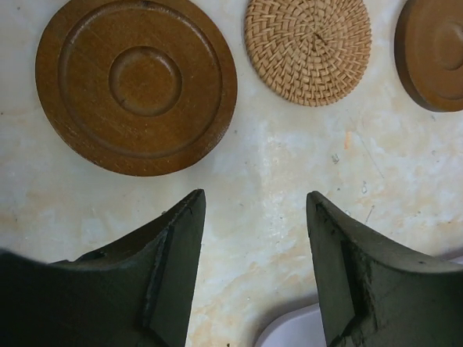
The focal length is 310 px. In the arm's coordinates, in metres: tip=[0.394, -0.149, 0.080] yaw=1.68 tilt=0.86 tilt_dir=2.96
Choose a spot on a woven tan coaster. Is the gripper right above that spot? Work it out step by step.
Woven tan coaster: at (308, 41)
Spot straight below the gripper: (227, 183)
Offset right in the image ≈ 0.055 m
Offset up in the image ≈ 0.098 m
Image right, in the arm's axes = (cos(yaw), sin(yaw)) = (cos(1.68), sin(1.68)) = (-0.109, 0.994)
Image up, in the arm's axes = (-sin(yaw), cos(yaw)) = (-0.994, -0.109)
Move = offset right * image right + offset up * image up = 0.055 * (-0.109, 0.994) + 0.098 * (-0.994, -0.109) = (-0.103, 0.044) m
Target = tip + move = (0.394, -0.149) + (-0.103, 0.044) = (0.291, -0.105) m
Length of the move = sqrt((-0.103)^2 + 0.044^2) = 0.112 m
Lined up (within 0.02 m)? 0.112 >= 0.02, so no
